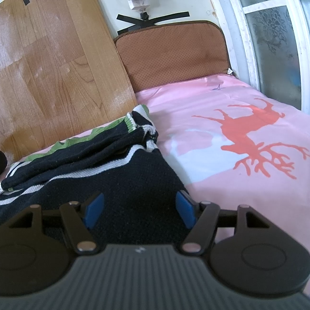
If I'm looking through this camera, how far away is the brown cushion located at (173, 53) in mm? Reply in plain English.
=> 438 mm, roughly.
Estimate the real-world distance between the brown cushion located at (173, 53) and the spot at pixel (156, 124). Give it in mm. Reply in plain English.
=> Straight line: 259 mm.
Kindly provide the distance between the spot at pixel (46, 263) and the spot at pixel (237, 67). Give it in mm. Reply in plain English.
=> About 621 mm, straight-line.
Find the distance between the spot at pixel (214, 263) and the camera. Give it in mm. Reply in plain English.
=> 48 mm, roughly.
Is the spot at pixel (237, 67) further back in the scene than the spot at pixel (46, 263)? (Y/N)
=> Y
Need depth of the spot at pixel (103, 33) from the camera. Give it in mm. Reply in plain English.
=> The camera is 380 mm from the spot at pixel (103, 33).
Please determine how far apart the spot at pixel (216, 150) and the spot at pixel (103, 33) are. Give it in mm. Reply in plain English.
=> Roughly 425 mm in a straight line.
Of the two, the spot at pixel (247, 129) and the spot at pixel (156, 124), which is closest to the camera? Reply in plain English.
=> I'd say the spot at pixel (247, 129).
